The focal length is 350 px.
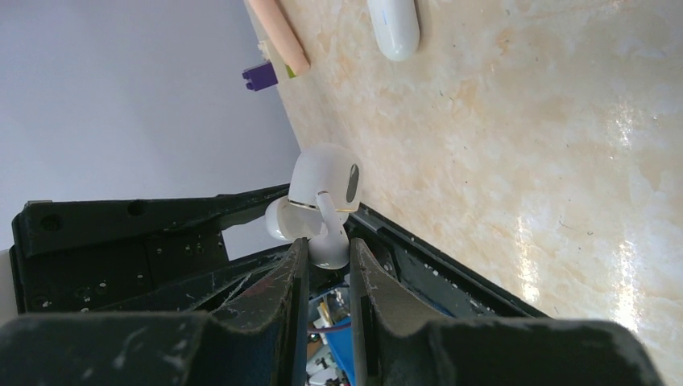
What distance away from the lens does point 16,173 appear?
636 millimetres

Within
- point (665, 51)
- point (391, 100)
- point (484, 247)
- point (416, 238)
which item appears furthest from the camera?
point (416, 238)

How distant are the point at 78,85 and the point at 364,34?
59.8cm

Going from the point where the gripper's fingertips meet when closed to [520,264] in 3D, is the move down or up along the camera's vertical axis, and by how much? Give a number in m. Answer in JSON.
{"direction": "down", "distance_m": 0.034}

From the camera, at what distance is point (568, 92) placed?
0.179m

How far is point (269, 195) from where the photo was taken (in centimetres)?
17.5

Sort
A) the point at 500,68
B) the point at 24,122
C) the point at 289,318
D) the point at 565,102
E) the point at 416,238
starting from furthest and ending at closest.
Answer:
the point at 24,122 → the point at 416,238 → the point at 500,68 → the point at 565,102 → the point at 289,318

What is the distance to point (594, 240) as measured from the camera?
0.203 m

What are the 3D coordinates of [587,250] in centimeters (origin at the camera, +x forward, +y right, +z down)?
(21.1, 15.1, 3.4)

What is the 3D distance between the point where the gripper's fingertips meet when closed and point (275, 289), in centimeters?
6.2

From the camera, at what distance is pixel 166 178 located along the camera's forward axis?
74.1 cm

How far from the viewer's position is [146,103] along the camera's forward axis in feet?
2.261

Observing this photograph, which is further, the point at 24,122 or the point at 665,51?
the point at 24,122

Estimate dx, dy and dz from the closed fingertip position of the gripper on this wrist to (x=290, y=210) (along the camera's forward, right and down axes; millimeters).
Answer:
(14, -20, -14)

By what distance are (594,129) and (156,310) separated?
0.229 m

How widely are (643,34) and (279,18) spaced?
438 millimetres

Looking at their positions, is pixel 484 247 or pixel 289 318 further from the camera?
pixel 484 247

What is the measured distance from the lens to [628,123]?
0.159 m

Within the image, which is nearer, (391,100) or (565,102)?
(565,102)

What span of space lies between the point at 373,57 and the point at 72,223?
277mm

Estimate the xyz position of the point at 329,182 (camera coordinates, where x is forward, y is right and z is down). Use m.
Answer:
(0.154, -0.005, -0.006)

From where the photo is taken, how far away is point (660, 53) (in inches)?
5.44

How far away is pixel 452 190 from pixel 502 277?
3.44 inches

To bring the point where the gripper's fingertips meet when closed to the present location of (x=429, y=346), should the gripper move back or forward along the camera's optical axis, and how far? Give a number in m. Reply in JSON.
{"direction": "back", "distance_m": 0.117}

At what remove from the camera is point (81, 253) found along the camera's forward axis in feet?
0.525

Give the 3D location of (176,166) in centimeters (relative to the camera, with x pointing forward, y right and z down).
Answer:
(74.3, -35.3, -6.1)

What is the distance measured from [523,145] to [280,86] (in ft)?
1.830
